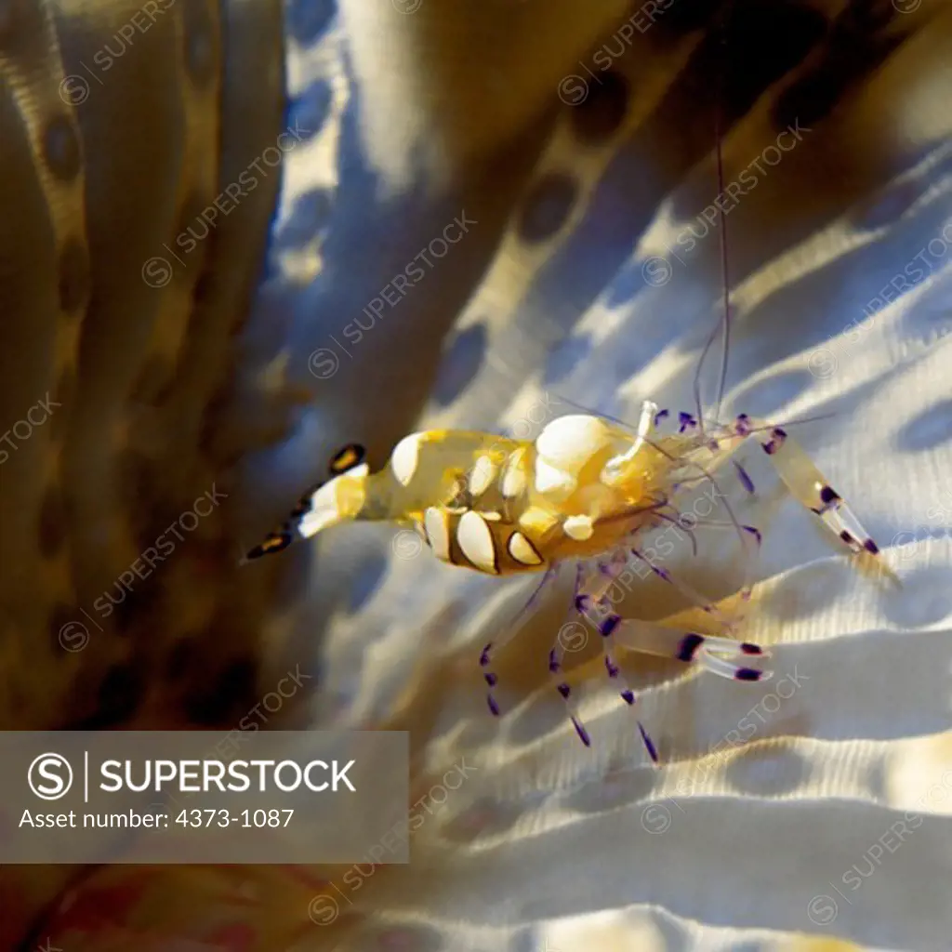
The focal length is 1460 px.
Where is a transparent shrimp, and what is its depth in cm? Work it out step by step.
Position in the image: (584, 512)
Edge pixels: (293, 512), (855, 517)
Apparent span = sqrt((855 - 293)^2 + (517 - 512)^2) = 562 px
Actual span ≈ 2.2 cm
Depth = focal length * actual span / apparent span = 1460 * 2.2 / 562 = 5.7 cm
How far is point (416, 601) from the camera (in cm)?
6.1
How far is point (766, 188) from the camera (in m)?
0.059
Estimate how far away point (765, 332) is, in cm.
5.8
